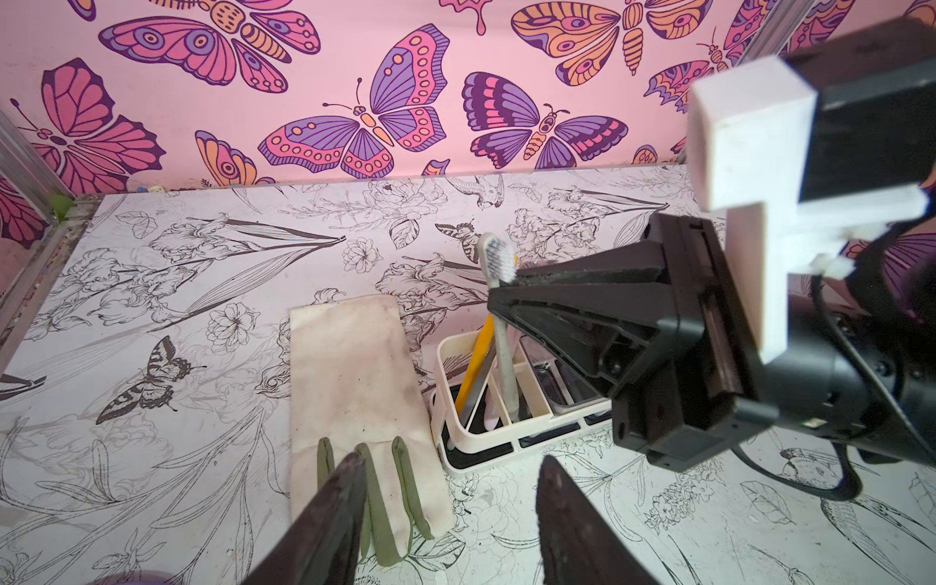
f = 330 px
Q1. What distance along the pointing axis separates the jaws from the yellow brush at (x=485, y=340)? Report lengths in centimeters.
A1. 16.5 centimeters

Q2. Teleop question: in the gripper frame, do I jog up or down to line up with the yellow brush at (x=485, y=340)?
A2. Down

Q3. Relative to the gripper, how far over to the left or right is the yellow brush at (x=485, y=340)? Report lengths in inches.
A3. Right 1.1 inches

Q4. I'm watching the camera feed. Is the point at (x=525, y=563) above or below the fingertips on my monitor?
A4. Below

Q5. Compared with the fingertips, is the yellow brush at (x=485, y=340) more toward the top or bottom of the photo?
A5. Top

